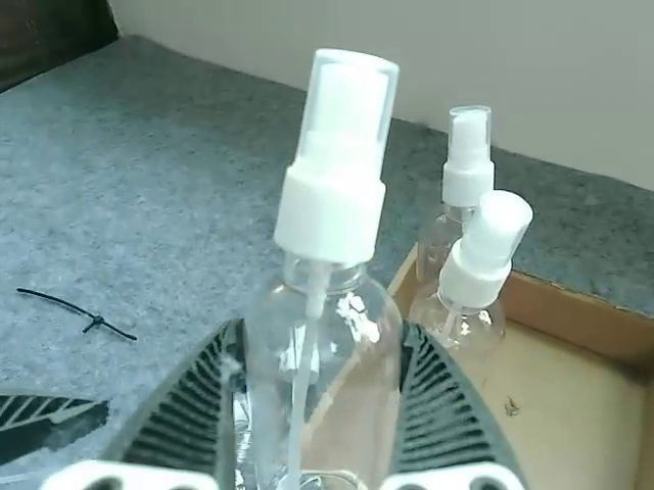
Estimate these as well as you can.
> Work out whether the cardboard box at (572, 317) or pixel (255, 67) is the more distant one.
Pixel (255, 67) sits farther back.
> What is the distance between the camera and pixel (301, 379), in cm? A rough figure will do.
Around 10 cm.
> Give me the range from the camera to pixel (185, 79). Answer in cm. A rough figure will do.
I'd estimate 53 cm.
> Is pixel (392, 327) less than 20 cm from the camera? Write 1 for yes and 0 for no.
1
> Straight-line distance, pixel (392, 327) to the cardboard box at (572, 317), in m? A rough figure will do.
I get 0.20 m.
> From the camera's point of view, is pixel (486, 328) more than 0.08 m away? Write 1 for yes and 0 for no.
1
